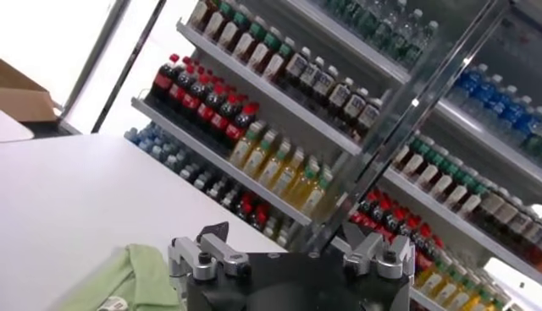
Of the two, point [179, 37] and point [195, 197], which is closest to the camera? point [195, 197]
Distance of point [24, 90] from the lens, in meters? 1.58
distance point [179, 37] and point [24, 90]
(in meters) 0.93
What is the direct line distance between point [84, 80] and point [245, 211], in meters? 1.44
